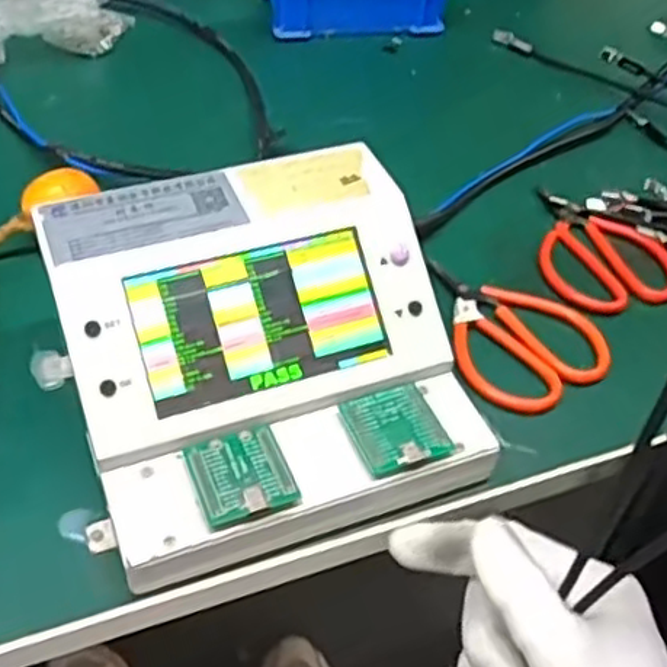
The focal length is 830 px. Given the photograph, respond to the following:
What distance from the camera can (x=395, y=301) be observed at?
0.391 metres

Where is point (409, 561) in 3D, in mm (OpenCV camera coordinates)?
(32, 98, 361)

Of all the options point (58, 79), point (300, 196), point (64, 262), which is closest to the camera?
point (64, 262)

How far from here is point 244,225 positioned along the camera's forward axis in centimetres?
37.8

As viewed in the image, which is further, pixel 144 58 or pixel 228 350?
pixel 144 58

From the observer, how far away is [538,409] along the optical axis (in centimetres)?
42.4

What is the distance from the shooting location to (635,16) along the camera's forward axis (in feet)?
2.361

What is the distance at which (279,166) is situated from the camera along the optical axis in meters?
0.404

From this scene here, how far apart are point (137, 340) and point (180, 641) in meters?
0.748

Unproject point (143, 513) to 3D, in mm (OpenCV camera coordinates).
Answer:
(-78, 74, 337)

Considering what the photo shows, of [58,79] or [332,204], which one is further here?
[58,79]

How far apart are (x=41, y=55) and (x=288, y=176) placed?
31.3 centimetres

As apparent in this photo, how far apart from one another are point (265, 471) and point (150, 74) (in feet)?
1.229

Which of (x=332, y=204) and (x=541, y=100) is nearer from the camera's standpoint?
(x=332, y=204)

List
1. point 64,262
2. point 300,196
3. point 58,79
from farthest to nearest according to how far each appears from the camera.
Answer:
point 58,79, point 300,196, point 64,262

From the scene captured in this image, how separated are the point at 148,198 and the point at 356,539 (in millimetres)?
181

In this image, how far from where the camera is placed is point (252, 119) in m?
0.566

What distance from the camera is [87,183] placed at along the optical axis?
0.457 metres

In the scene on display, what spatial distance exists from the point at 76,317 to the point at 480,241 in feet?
0.884

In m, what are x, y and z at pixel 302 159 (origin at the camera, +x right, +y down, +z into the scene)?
(-0.015, -0.086, 0.411)

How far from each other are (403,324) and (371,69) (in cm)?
32.1

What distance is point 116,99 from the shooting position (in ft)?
1.928

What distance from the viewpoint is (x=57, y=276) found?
0.347 m
